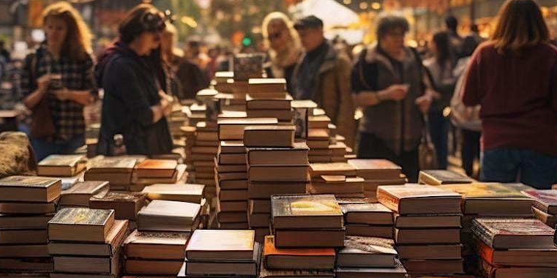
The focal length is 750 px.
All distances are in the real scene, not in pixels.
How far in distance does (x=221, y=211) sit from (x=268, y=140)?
0.47m

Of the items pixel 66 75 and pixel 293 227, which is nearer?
pixel 293 227

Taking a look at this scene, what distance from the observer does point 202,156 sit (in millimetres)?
3894

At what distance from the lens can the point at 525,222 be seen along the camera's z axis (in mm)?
2605

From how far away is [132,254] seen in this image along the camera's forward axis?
2.50m

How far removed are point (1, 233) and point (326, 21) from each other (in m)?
7.52

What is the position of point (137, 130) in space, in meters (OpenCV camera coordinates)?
(-0.81, -0.05, 4.27)

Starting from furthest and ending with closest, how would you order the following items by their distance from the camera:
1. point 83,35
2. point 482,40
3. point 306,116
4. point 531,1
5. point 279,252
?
point 482,40 → point 83,35 → point 531,1 → point 306,116 → point 279,252

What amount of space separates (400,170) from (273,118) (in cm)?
60

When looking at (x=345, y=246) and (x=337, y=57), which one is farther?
(x=337, y=57)

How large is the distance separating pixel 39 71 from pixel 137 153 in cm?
104

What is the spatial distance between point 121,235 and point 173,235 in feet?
0.57

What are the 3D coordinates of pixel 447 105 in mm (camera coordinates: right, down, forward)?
(1655, -326, 7380)

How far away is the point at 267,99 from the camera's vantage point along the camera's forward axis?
3268 mm

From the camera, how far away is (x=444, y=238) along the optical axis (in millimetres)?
2582

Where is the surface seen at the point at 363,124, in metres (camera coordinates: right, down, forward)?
(0.58, -0.10, 5.18)

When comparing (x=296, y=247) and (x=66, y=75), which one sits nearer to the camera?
(x=296, y=247)

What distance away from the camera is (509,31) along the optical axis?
12.6ft

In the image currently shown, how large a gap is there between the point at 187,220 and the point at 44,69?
103 inches

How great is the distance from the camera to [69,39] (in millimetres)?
4727

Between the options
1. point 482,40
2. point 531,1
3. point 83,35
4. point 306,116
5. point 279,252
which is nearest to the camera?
point 279,252

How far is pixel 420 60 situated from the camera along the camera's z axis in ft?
16.8

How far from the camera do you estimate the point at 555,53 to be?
382 cm
